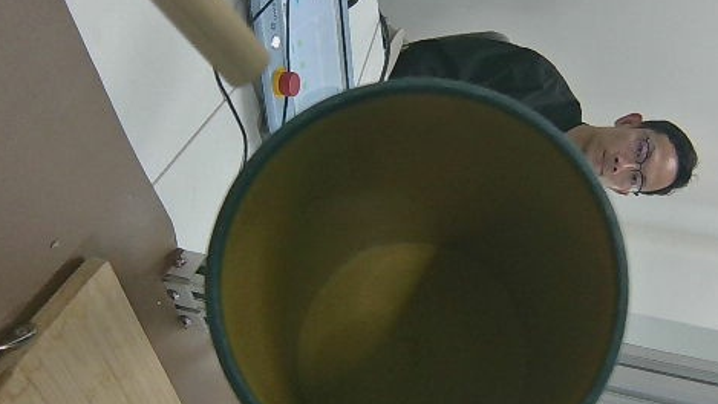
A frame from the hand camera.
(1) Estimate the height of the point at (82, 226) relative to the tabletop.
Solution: Its height is 0 mm.
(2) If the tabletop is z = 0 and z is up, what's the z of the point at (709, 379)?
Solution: It's 400 mm up.
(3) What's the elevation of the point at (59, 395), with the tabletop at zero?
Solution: It's 17 mm up.
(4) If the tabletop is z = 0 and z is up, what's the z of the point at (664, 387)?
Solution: Its height is 372 mm.
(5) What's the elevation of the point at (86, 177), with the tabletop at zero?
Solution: It's 0 mm up.
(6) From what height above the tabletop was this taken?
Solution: It's 336 mm up.
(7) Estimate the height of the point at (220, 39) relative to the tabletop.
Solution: It's 264 mm up.
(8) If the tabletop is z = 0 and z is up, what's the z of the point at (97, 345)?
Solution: It's 16 mm up.
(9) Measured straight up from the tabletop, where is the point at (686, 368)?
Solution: Its height is 385 mm.
